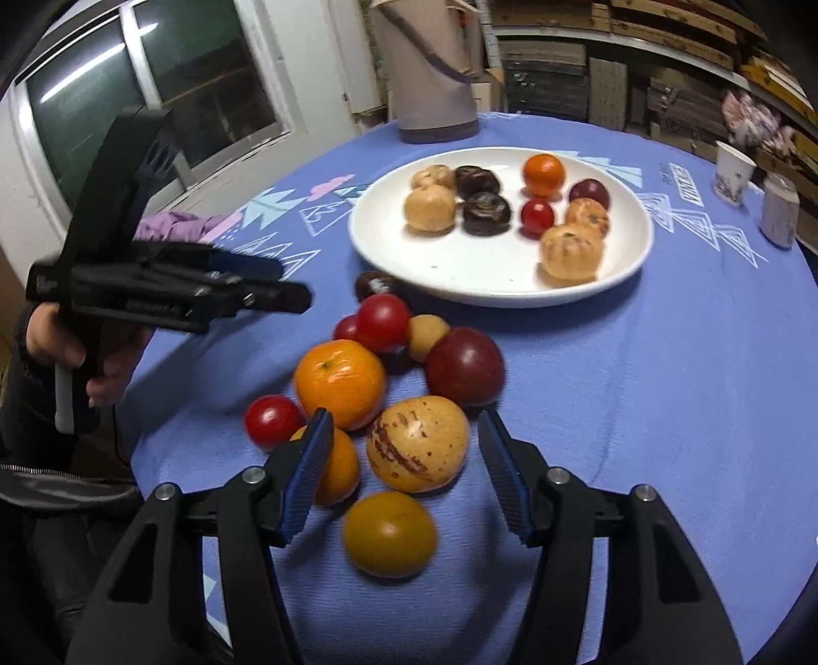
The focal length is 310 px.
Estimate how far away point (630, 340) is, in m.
0.158
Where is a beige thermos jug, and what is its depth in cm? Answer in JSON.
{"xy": [422, 100], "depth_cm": 43.2}
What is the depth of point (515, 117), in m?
0.517
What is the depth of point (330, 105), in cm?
121.7
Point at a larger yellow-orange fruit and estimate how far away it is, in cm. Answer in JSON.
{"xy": [339, 375], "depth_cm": 14.2}
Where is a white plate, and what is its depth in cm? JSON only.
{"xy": [458, 266], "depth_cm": 22.2}
